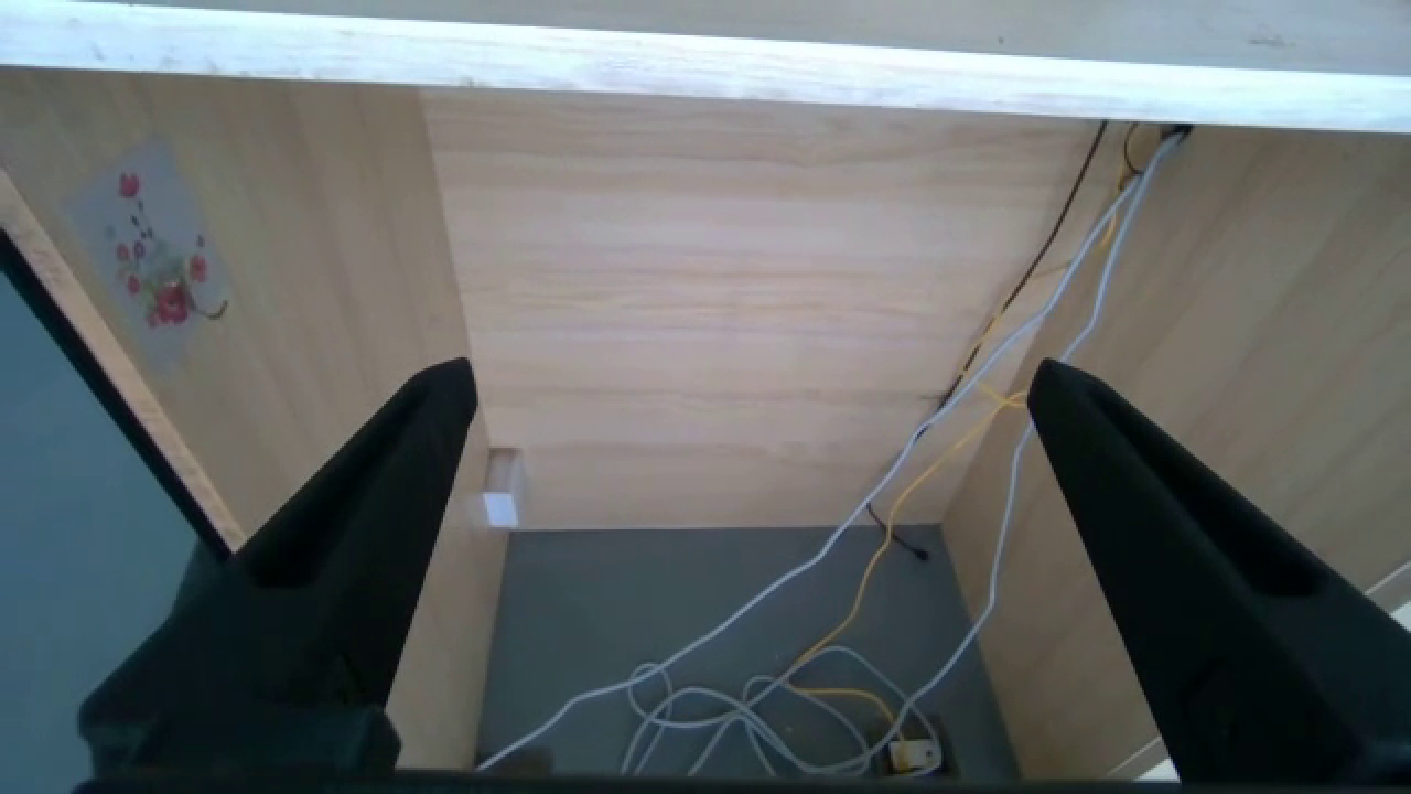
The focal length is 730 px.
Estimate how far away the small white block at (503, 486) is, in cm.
108.6
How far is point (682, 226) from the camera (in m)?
0.84
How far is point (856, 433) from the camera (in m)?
1.12
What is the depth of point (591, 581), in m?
1.18
